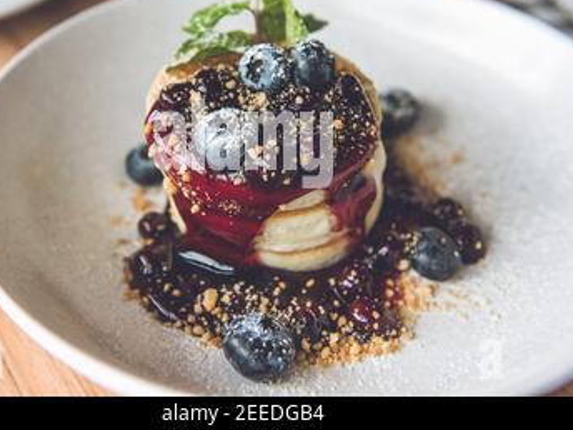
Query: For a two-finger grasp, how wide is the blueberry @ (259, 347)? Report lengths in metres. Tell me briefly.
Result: Around 0.017 metres across.
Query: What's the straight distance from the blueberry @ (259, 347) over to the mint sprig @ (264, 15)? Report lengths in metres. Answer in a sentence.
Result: The distance is about 0.095 metres.
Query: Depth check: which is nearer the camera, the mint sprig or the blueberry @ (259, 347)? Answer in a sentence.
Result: The blueberry is in front.
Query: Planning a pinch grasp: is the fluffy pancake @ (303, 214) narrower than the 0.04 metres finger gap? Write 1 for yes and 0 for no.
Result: 0
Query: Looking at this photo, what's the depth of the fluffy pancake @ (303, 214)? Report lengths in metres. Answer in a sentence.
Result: It's roughly 0.346 metres from the lens.
